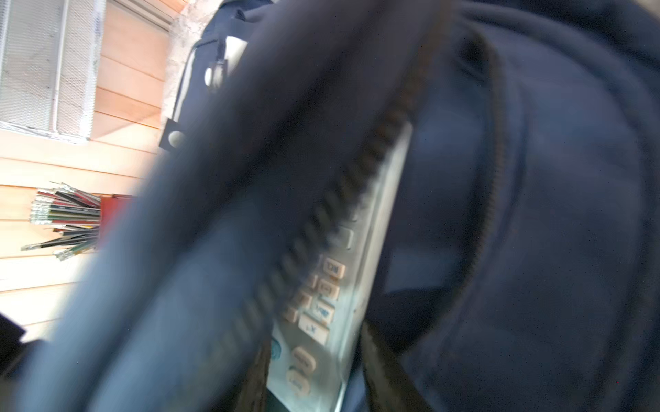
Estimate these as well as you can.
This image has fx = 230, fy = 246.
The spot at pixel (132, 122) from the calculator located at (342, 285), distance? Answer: approx. 29.2 inches
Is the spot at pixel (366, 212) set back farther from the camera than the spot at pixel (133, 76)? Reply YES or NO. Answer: NO
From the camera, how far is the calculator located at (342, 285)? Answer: approx. 3.4 inches
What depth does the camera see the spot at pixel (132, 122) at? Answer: approx. 23.7 inches
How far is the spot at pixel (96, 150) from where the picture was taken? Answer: approx. 21.9 inches
